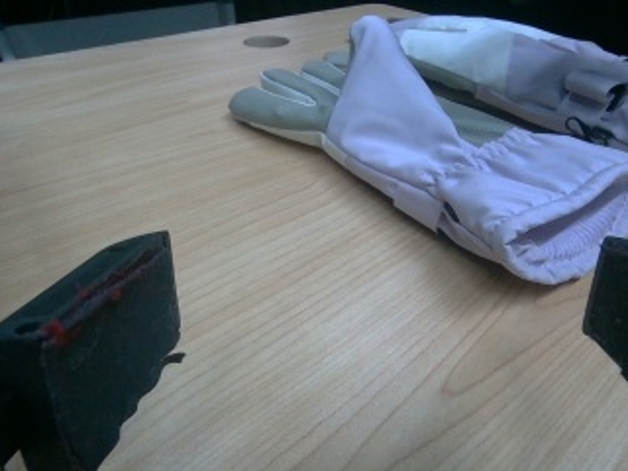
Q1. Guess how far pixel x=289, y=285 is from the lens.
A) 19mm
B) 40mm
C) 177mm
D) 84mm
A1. C) 177mm

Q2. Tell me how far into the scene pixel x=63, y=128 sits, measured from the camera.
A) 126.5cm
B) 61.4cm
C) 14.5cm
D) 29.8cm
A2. D) 29.8cm

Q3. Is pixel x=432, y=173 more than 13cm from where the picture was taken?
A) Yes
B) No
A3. A) Yes

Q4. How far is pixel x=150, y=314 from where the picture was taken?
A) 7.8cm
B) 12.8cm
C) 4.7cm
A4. A) 7.8cm

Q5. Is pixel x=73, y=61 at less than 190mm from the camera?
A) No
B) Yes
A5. A) No

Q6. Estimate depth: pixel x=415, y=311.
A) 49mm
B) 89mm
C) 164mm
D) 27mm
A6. C) 164mm

